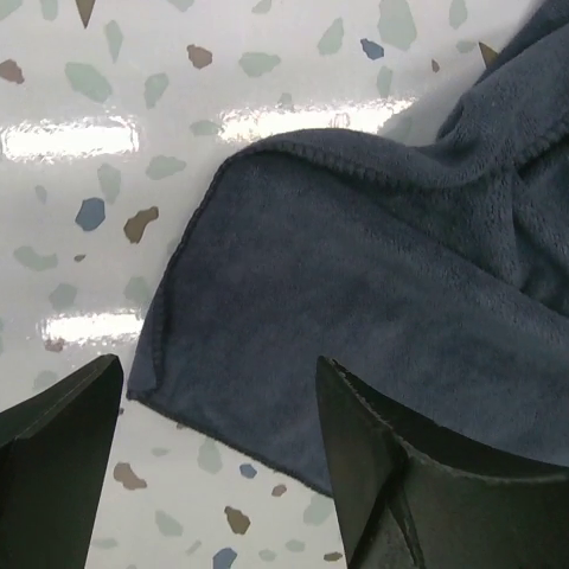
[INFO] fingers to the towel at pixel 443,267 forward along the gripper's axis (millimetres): 68
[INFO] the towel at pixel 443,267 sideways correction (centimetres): 10 right
